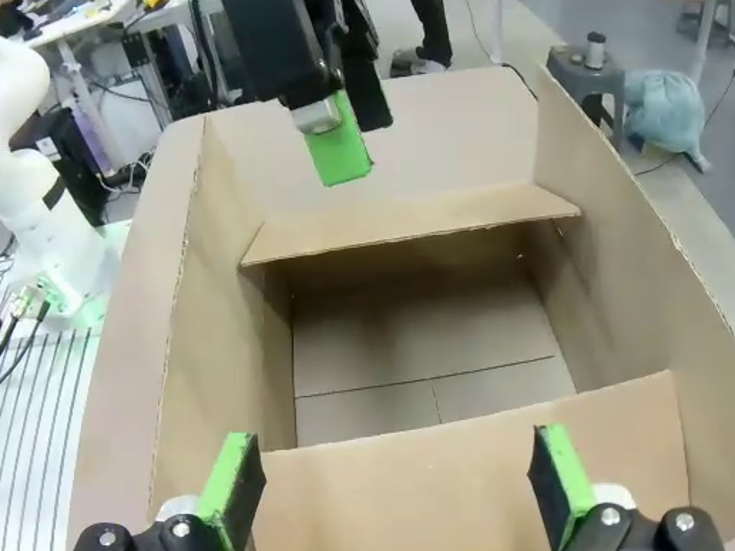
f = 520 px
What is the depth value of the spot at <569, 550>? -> 8.3cm, roughly.
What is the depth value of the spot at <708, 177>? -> 201.9cm, roughly.
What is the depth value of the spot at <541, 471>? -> 12.4cm, roughly.
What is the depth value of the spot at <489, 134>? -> 66.6cm, roughly.
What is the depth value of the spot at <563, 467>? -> 11.2cm, roughly.
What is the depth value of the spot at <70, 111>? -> 207.9cm, roughly.
